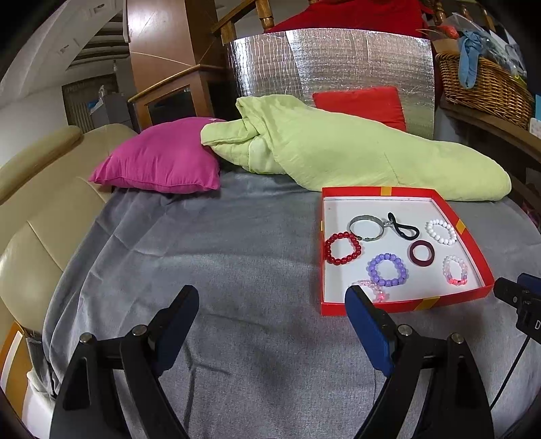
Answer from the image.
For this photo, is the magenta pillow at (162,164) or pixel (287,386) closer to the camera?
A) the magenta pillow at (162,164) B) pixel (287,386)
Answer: B)
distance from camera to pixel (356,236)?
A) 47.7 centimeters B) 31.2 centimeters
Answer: B)
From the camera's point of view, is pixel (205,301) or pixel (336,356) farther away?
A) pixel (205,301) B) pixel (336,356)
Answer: A)
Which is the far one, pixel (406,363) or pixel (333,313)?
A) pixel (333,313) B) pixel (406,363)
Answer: A)
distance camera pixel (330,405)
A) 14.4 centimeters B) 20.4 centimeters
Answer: A)
